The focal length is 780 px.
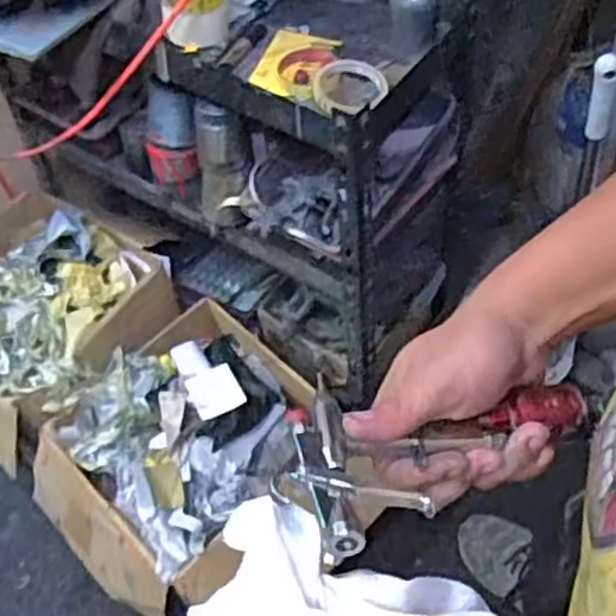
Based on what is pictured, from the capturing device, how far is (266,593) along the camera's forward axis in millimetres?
388

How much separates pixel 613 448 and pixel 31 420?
44.29 inches

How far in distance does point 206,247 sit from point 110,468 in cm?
51.9

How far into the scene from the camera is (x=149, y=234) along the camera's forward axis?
4.892 ft

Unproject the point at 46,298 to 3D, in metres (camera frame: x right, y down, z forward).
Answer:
(-0.450, -0.021, 1.382)

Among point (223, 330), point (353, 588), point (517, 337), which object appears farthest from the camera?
point (223, 330)

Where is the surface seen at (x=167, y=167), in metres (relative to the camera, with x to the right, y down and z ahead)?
(-0.225, -0.231, 1.265)

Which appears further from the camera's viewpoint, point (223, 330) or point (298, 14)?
point (223, 330)

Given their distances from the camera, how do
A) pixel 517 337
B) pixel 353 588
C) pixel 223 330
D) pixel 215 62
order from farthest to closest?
pixel 223 330 → pixel 215 62 → pixel 517 337 → pixel 353 588

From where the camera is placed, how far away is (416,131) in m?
1.19

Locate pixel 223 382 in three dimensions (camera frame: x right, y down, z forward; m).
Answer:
(-0.131, 0.113, 1.262)

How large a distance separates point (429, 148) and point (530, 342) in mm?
748

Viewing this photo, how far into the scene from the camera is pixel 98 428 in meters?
1.28

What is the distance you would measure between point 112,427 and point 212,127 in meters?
0.51

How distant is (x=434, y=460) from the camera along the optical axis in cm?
41.9

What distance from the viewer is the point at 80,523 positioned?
1294mm

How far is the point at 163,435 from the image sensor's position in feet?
4.21

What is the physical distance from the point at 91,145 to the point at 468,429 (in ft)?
3.67

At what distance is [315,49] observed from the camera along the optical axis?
3.453ft

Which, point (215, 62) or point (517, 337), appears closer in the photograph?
point (517, 337)

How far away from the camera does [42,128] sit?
1.40 meters

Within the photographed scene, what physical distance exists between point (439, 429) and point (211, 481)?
0.85m
